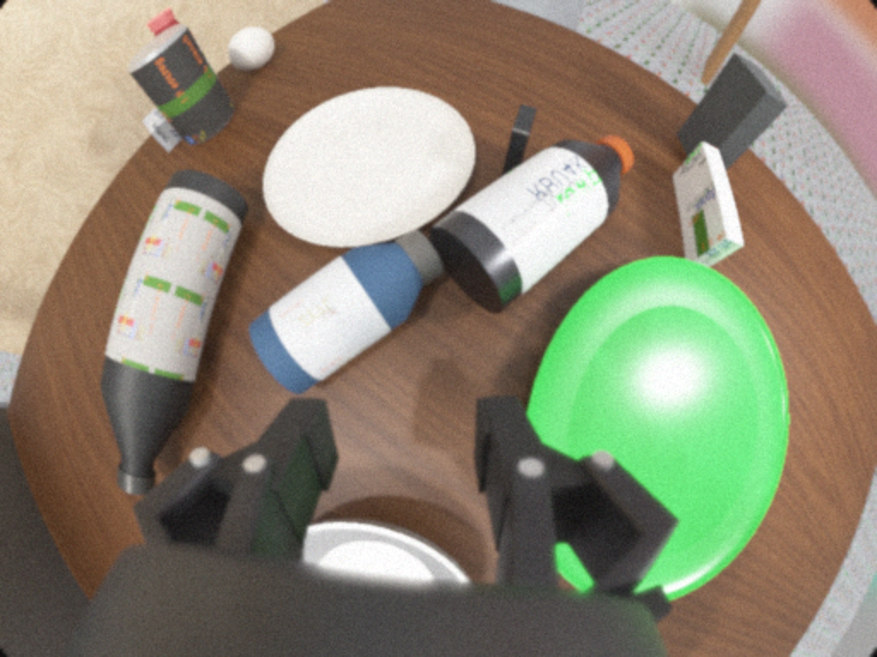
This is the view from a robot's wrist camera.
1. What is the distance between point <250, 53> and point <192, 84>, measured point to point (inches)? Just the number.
4.1
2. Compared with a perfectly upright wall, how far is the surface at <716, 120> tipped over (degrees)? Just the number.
0
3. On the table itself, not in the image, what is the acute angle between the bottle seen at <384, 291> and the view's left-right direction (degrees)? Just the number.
36
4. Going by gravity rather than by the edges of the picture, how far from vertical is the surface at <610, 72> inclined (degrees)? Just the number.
90
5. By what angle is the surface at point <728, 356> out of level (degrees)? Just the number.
0
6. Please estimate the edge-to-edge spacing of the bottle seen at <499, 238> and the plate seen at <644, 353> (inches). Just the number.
1.0
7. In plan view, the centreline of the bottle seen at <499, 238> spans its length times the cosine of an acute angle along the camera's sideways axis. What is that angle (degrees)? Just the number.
41
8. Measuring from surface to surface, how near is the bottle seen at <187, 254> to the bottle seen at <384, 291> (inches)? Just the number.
1.8
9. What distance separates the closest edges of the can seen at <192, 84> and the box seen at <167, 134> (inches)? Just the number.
0.3
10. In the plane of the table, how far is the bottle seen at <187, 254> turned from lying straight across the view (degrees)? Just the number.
80
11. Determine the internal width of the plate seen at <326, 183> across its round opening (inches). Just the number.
6.3
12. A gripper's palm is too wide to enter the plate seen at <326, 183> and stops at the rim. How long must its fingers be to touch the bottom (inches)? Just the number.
0.4
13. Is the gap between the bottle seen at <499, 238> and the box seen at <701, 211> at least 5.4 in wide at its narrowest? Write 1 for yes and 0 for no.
0
